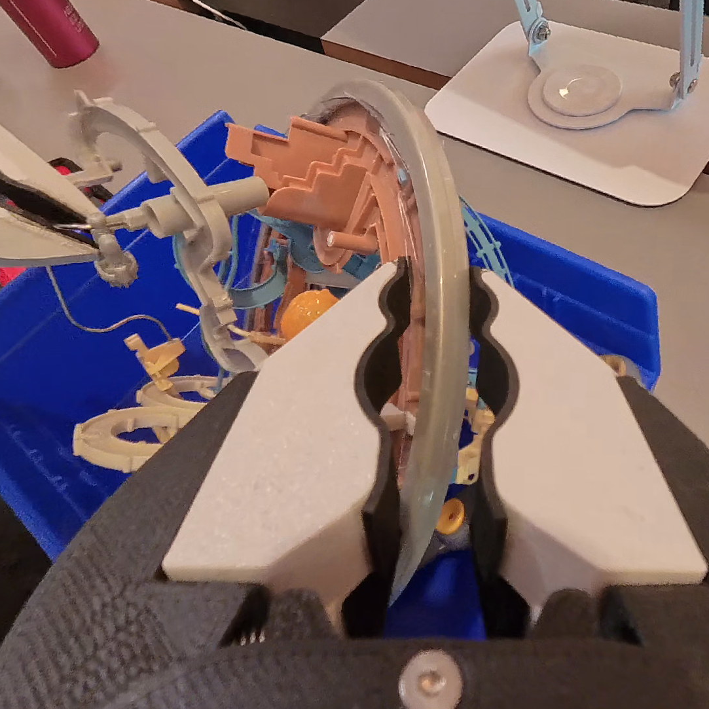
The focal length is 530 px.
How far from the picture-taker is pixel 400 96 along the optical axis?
0.527 feet

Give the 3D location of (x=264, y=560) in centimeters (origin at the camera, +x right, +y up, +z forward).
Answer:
(-1.0, -2.5, 6.8)

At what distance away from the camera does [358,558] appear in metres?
0.073

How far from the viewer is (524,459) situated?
0.248ft

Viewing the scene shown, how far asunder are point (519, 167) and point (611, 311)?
0.204 m

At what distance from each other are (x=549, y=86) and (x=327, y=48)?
25.6 centimetres

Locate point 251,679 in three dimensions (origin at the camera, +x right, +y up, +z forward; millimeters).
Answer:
(-9, -30, 54)

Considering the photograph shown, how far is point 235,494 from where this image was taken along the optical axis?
77mm

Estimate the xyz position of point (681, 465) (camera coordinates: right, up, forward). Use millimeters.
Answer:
(48, -16, 71)

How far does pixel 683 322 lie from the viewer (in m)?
0.284

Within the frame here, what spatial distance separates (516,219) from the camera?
14.04 inches

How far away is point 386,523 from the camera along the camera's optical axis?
0.252 ft

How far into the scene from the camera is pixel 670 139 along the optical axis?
1.127ft

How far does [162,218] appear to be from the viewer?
170 millimetres
